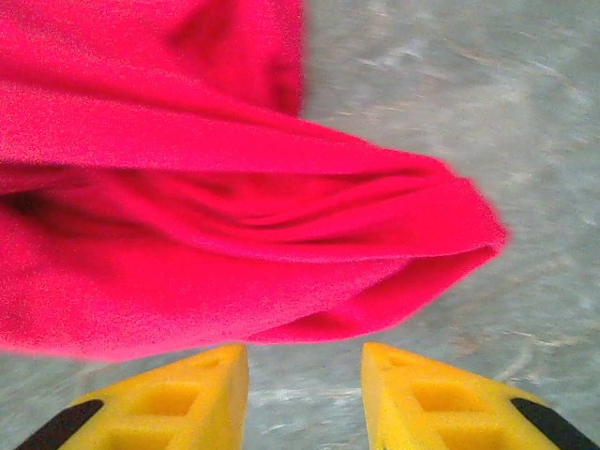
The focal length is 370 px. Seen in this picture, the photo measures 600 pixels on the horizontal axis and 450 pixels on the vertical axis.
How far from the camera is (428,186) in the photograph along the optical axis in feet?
0.569

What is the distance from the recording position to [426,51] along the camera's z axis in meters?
0.198

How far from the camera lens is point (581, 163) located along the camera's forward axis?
0.184m

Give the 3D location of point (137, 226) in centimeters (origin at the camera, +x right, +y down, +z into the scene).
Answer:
(-7.9, 0.2, 17.4)

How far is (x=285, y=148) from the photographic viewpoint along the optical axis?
152 millimetres

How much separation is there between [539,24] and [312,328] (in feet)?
0.639

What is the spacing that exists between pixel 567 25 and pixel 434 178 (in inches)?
4.15

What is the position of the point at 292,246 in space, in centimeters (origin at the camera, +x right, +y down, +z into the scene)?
(-0.5, 1.1, 16.6)

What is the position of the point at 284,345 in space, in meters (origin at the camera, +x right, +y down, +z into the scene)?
(-0.012, 0.075, 0.222)

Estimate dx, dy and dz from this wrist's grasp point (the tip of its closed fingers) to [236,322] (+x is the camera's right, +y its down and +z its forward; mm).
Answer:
(-31, 10, 72)

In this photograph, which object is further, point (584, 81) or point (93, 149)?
point (584, 81)

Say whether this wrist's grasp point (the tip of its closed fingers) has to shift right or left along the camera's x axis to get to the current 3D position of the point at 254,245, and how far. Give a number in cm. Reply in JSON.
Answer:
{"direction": "left", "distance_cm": 2.3}

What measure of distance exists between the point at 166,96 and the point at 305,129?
0.061 meters

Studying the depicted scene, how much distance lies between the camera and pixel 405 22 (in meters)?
0.200

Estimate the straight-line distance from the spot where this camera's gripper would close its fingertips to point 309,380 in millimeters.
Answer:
140

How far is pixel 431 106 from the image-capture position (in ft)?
0.652

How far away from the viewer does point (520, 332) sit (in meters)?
0.193

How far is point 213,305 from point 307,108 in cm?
12.3

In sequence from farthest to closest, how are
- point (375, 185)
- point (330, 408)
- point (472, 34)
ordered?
point (330, 408)
point (472, 34)
point (375, 185)

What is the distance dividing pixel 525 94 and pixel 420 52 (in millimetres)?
58

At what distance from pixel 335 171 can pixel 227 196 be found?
2.02 inches

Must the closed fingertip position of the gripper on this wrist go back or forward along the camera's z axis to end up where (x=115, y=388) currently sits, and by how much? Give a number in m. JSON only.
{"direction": "back", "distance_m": 0.025}

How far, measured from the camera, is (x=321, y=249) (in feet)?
0.542

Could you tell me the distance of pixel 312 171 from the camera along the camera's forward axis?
0.159 meters

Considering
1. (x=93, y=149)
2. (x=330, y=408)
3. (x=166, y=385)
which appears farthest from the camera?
(x=330, y=408)

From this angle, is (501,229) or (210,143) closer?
(210,143)
